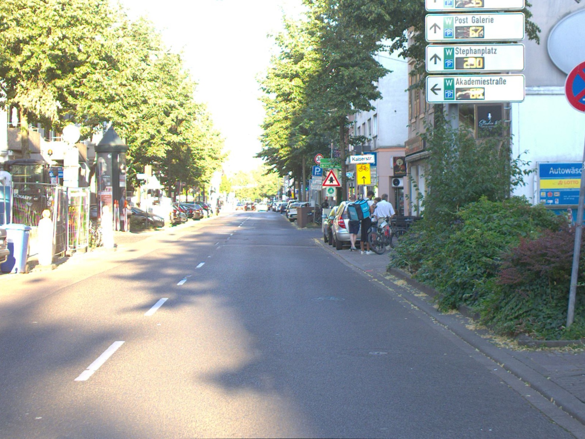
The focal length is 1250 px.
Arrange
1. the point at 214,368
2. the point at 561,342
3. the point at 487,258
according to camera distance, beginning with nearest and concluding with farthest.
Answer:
the point at 214,368 → the point at 561,342 → the point at 487,258

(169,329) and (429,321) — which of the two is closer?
(169,329)

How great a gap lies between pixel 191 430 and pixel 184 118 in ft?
189

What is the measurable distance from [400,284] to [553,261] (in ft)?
29.8

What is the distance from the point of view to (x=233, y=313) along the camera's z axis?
54.1 ft

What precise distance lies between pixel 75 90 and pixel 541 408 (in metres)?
33.8

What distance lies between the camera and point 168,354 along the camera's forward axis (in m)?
12.3

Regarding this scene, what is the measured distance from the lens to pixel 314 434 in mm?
8165

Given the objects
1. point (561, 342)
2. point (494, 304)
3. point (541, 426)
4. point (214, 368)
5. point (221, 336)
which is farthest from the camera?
point (494, 304)

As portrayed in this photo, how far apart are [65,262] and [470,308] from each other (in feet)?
48.8

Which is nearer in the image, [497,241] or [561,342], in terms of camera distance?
[561,342]

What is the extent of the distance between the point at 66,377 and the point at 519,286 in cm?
557

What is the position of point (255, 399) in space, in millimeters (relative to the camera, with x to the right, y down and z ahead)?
(-279, 1351, 9478)

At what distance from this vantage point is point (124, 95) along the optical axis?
40786 mm

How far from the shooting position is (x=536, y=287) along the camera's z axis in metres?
13.7

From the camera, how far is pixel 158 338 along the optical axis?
45.1 feet

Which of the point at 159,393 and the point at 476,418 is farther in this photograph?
the point at 159,393

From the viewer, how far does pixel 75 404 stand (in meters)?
9.22

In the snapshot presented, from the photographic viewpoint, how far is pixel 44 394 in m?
9.78

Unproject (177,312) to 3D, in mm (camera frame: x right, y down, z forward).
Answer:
(-1549, 1237, 16791)

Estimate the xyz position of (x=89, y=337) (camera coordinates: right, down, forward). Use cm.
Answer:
(-224, 130, 1382)

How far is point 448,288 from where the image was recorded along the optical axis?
19070 millimetres

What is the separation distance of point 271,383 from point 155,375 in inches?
44.2
